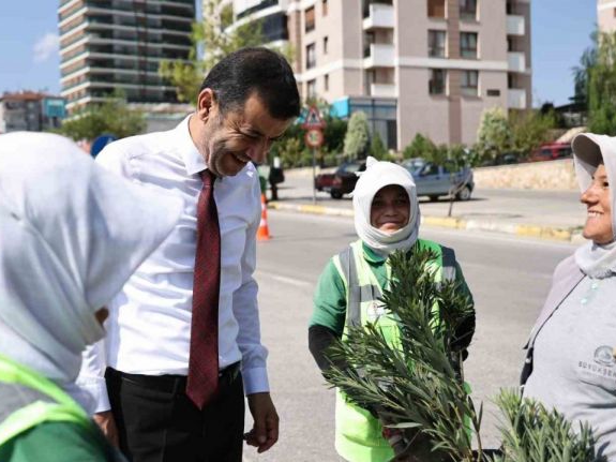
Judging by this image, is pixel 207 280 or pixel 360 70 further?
pixel 360 70

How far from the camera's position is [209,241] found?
2359 millimetres

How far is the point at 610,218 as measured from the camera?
2247mm

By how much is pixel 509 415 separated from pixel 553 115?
57574 mm

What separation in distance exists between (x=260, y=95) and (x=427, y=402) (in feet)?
3.71

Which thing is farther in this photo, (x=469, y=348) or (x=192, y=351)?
(x=469, y=348)

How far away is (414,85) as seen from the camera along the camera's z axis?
2378 inches

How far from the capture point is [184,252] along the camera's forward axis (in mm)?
2343

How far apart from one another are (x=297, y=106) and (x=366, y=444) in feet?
3.96

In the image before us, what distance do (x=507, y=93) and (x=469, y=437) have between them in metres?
65.4

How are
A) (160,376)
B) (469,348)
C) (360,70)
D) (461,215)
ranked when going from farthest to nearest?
1. (360,70)
2. (461,215)
3. (469,348)
4. (160,376)

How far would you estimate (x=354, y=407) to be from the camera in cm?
281

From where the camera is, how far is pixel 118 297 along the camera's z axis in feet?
7.70

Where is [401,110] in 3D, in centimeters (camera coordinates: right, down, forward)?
(689, -888, 6017)

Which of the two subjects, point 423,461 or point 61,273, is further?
point 423,461

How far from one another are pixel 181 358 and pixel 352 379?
0.71 m

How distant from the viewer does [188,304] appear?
2.32 metres

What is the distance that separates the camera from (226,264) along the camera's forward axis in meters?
2.44

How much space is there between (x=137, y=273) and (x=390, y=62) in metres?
59.3

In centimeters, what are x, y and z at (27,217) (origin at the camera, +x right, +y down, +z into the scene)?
(-35, -2, 104)

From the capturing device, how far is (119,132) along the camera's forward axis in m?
74.1

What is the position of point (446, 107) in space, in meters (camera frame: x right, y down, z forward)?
(10.48, -9.34, 61.57)

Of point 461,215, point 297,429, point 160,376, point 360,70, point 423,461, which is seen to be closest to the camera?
point 423,461
